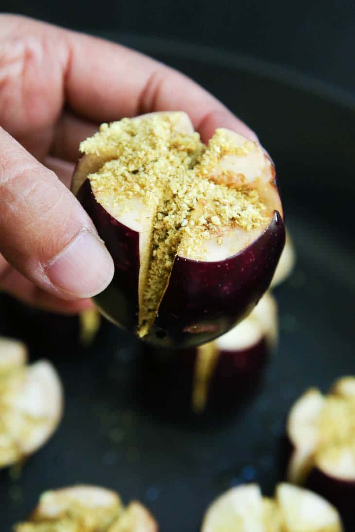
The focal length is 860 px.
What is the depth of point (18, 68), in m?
0.251
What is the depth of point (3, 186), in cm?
18.7
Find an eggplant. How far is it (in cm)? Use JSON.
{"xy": [180, 225], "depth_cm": 18.9}
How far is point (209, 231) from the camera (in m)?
0.187
